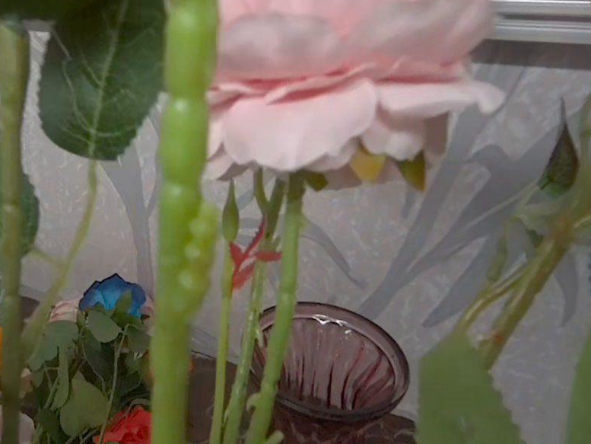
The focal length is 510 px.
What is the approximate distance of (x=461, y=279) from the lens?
1.895 feet

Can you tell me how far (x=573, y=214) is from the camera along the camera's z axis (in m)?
0.166

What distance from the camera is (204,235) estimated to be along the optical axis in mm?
63

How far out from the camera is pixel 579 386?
0.376 ft

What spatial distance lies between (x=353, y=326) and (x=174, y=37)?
0.328m

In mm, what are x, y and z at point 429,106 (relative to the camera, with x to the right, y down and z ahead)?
(23, -21, 105)

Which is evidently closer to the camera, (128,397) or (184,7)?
(184,7)

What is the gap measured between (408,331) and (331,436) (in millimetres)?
313

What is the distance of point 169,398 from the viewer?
6.8 cm

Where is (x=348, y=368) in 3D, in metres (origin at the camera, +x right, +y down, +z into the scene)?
(0.030, 0.089, 0.366)

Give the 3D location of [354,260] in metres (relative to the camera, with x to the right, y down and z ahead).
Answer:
(0.056, 0.037, 0.596)

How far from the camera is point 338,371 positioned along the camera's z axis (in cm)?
37.0

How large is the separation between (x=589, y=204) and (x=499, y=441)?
7.2cm

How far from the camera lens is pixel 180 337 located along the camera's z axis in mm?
66

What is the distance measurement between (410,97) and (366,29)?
15 millimetres

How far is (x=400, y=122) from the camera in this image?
10.8 centimetres

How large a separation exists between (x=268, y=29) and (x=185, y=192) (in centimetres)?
4.7

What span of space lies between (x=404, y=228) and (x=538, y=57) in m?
0.183

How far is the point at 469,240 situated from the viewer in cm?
56.2
